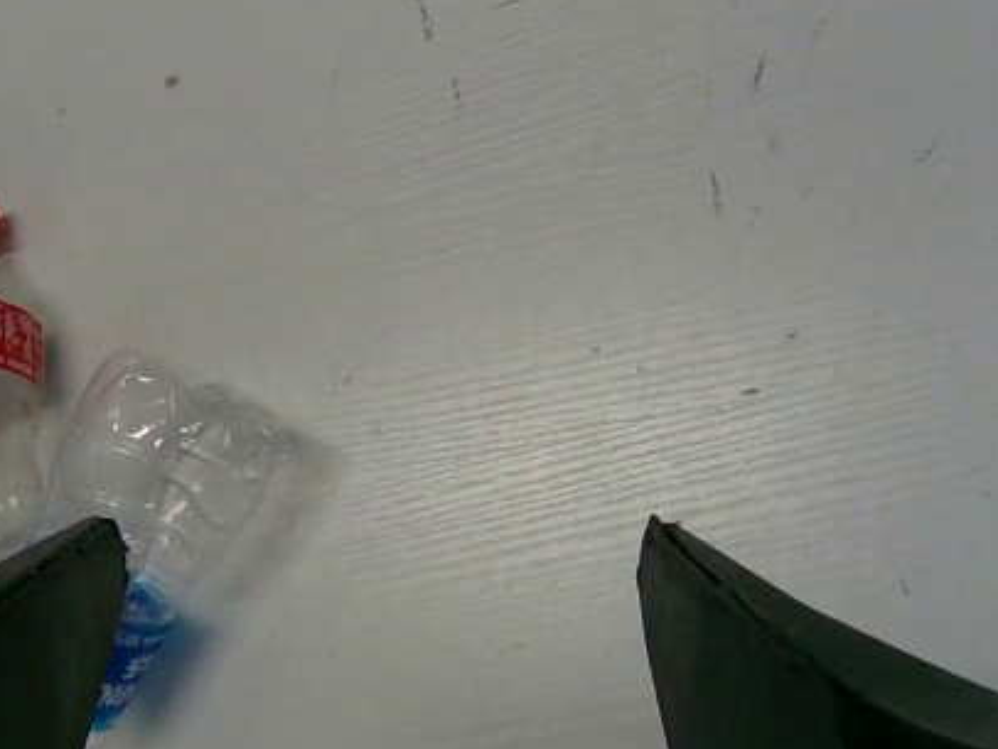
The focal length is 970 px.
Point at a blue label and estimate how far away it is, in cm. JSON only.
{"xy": [151, 617], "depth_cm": 32.6}
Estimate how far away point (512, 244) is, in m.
0.341
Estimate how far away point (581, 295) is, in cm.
32.9
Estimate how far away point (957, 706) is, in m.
0.079
